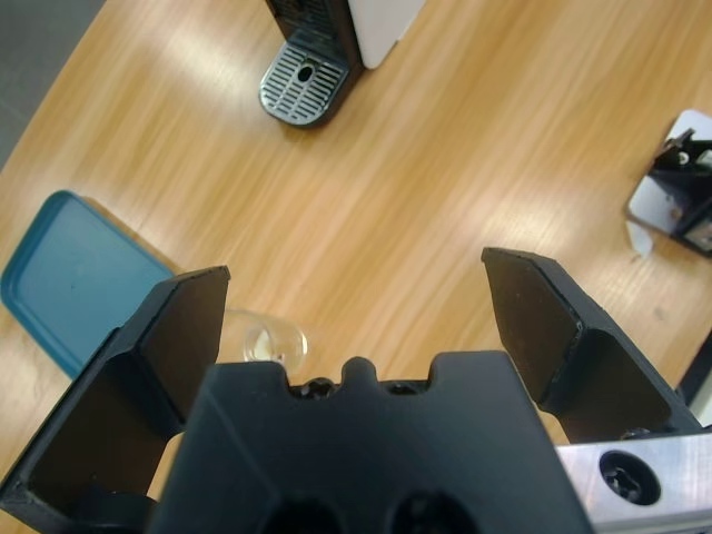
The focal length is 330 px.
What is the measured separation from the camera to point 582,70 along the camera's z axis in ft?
1.003

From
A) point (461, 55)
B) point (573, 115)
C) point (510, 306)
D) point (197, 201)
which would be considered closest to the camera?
point (510, 306)

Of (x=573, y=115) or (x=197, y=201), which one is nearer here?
(x=573, y=115)

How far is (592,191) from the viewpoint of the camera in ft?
0.963

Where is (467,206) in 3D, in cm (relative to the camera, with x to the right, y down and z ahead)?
(9.9, -7.8, 31.3)

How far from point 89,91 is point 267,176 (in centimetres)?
29.4

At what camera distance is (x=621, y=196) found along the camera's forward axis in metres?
0.289

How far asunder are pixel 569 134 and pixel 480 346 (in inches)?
8.35

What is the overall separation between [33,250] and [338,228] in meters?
0.404

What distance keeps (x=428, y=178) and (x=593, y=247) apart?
0.159m

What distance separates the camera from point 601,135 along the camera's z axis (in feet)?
0.974

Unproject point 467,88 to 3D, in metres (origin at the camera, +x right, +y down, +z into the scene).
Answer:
(0.103, -0.198, 0.325)

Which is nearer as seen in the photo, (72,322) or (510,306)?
(510,306)

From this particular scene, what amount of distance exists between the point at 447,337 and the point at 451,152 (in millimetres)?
178

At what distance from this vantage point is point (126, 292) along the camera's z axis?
14.91 inches

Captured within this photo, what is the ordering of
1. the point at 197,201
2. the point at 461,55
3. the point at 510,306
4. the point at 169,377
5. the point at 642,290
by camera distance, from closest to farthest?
the point at 169,377 → the point at 510,306 → the point at 642,290 → the point at 461,55 → the point at 197,201

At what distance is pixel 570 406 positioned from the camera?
0.274 feet

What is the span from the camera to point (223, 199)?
367mm

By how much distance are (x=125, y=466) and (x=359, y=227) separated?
28.3cm

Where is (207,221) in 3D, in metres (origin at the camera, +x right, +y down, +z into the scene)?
(-0.173, -0.074, 0.367)

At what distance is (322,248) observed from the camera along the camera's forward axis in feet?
1.106

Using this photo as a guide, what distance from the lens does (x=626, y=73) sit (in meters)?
0.297

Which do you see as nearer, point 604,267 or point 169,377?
point 169,377
